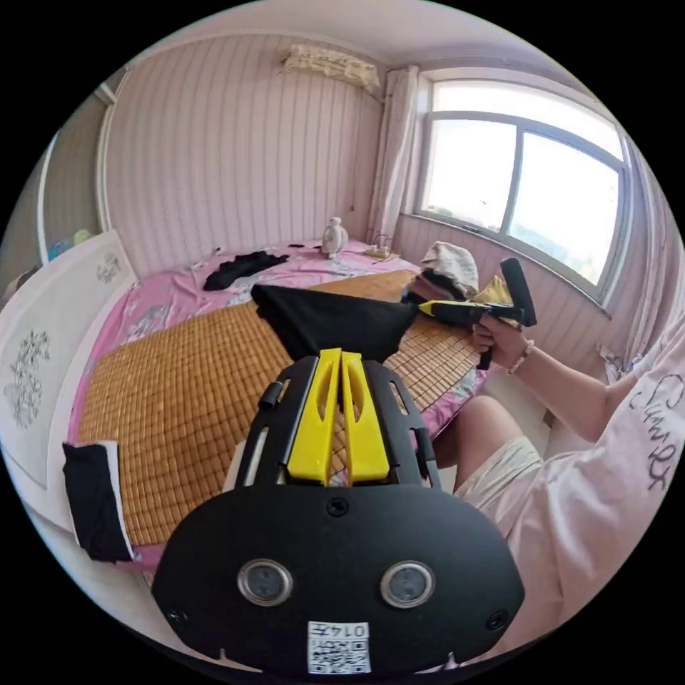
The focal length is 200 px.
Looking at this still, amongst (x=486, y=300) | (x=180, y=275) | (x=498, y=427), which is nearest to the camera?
(x=498, y=427)

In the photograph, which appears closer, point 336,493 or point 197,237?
point 336,493

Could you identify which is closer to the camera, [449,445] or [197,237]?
[449,445]

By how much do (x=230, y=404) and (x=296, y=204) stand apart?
215.6 cm

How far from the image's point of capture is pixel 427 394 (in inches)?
24.08

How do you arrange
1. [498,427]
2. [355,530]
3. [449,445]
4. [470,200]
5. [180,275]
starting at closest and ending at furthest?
[355,530] < [498,427] < [449,445] < [180,275] < [470,200]

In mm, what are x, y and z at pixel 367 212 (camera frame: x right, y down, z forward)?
(296, -1814, 2306)

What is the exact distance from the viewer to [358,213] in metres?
2.255

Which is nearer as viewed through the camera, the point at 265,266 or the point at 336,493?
the point at 336,493

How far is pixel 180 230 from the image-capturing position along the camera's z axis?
129.0cm

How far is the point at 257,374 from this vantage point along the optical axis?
2.004ft

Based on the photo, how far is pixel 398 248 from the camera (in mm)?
2327

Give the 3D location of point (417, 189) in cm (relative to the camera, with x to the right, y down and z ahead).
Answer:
(90.8, -199.3, 193.5)

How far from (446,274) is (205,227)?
81.21 inches

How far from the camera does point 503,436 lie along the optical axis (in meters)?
0.378

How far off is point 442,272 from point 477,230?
1.523m

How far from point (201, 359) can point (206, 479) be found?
17.43 inches

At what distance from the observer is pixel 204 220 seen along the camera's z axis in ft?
4.533

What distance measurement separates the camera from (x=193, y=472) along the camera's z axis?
354 mm

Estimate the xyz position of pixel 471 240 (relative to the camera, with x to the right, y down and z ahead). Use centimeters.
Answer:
(128.3, -111.0, 162.3)

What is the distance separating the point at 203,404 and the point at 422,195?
287.2cm

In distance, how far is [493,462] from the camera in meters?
0.327

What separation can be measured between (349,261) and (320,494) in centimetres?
169.9
